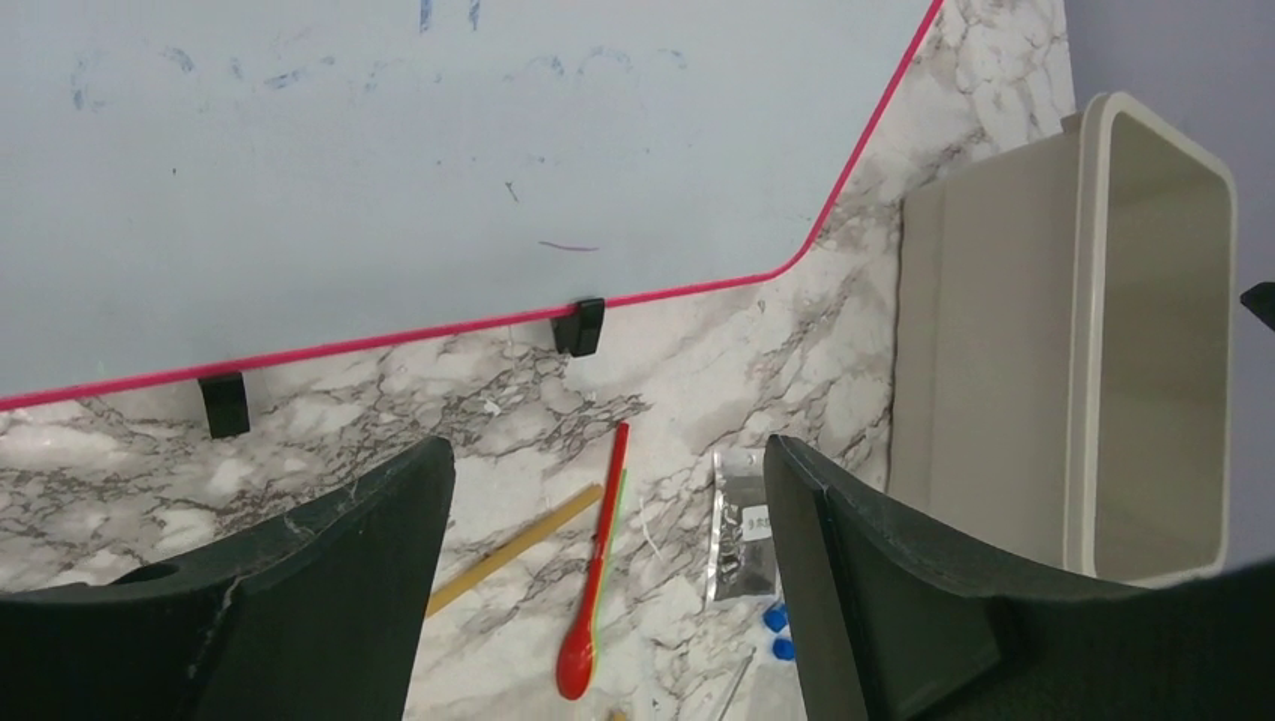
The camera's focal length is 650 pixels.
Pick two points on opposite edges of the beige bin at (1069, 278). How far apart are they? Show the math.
Physical span ≈ 23.1 cm
Edges: (899, 333), (1229, 341)
Apparent span = √((1229 - 899)² + (341 - 333)²) = 330 px
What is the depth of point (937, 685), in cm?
6.7
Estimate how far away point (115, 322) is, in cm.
20.4
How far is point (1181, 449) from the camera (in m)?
0.469
